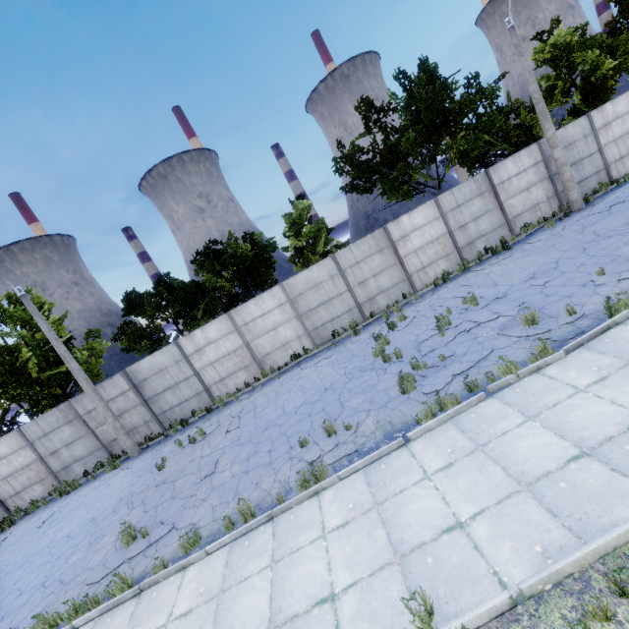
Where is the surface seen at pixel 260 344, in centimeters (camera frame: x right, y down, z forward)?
(-268, 150, 1573)

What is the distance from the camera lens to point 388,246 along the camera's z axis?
50.8 ft

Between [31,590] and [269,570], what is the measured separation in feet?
26.8

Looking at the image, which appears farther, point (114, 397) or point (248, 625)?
point (114, 397)

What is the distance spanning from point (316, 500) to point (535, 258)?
1174 centimetres

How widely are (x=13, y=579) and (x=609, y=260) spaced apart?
20.0 metres

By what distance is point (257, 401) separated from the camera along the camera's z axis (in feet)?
43.0

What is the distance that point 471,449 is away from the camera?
538cm

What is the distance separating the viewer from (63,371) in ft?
61.0

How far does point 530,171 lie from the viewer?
1570cm

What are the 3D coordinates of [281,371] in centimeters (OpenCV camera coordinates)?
(-157, 269, 1499)

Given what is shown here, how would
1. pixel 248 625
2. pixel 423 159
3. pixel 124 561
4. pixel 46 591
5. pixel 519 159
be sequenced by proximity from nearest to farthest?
1. pixel 248 625
2. pixel 124 561
3. pixel 46 591
4. pixel 519 159
5. pixel 423 159

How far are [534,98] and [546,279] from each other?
9787mm

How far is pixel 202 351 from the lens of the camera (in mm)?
15516

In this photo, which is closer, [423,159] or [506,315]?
[506,315]

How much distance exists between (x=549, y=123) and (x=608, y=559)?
17181 millimetres

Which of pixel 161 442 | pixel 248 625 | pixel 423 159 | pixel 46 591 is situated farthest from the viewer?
pixel 423 159

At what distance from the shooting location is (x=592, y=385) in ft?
17.5

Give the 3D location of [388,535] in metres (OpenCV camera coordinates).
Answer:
(1.11, 3.30, 4.71)

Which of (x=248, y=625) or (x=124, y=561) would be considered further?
(x=124, y=561)

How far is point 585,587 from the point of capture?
3.14 m

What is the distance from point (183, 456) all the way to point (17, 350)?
13.1 m

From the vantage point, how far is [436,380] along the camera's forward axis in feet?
25.4
